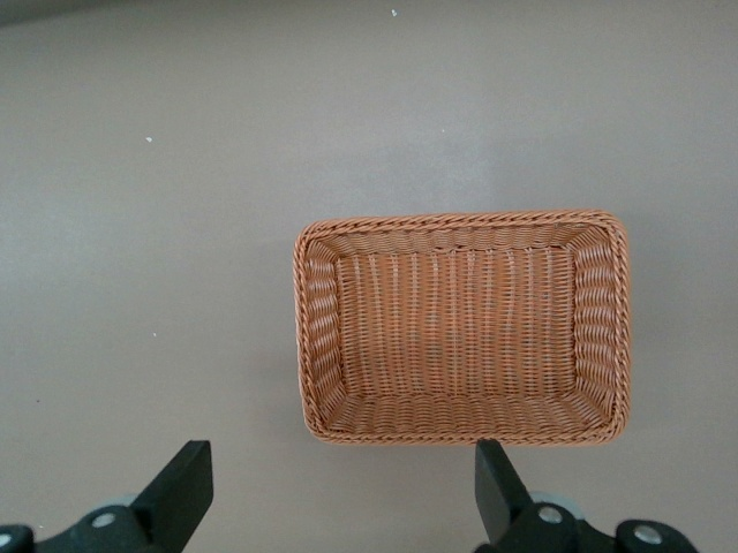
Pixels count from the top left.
[request] How far should you strafe to line up with the brown basket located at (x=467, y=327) (cm)? Answer in JSON. Positive means right.
[reply] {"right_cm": 11.9}
[request] Along the approach axis only, how far from the fingertips to the brown basket (cm)? Answer in JSON.
[reply] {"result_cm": 35.2}
